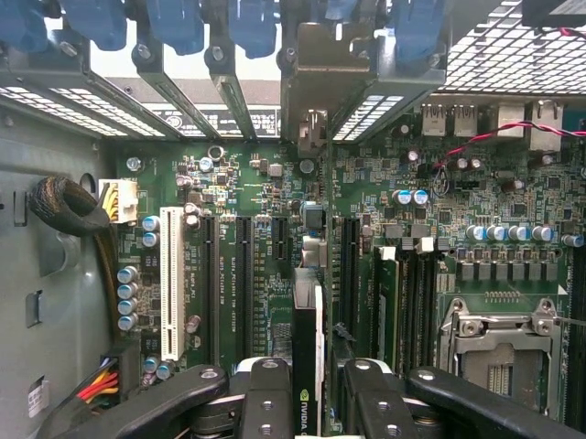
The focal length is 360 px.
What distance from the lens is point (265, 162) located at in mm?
209

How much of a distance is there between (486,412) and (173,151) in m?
0.190

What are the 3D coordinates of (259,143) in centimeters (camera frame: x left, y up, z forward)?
(1.9, 4.7, 21.0)

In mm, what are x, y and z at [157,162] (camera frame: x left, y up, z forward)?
(78, 36, 208)

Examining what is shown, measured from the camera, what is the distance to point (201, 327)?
21.2cm

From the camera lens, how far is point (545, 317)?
0.215m

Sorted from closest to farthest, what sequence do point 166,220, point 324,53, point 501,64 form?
point 324,53, point 501,64, point 166,220

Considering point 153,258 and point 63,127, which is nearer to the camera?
point 63,127

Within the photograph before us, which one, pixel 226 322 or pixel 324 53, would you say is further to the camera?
pixel 226 322

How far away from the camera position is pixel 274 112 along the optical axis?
207mm

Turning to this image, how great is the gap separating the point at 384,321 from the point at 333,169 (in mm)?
92

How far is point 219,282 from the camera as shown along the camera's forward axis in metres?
0.212

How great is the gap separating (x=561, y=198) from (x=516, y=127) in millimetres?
67

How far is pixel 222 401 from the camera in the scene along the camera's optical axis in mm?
93

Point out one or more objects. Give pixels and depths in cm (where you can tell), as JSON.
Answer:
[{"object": "memory sockets", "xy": [402, 301]}, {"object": "empty metal processor socket", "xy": [500, 347], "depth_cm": 21.7}, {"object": "gpu", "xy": [306, 365]}, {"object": "green motherboard", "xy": [439, 229], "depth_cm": 21.5}]

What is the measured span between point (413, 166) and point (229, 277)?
0.127 metres

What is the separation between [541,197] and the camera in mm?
216

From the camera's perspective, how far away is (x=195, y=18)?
3.50 inches
